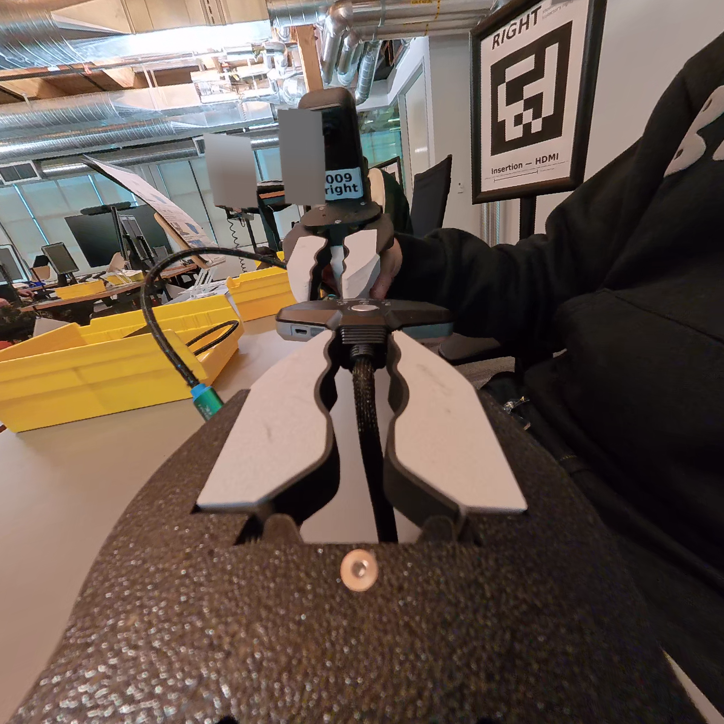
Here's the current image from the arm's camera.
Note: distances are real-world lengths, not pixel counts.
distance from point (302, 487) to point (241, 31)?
About 419.2cm.
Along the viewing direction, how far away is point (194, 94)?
Somewhere near 448.3cm.
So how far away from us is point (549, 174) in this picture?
58.1cm from the camera.
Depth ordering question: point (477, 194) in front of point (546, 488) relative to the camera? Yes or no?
no
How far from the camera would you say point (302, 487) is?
Point (302, 487) sits about 6.7cm away.
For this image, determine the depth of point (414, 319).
I'd say 16.0cm.
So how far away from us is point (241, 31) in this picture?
About 275.9cm from the camera.
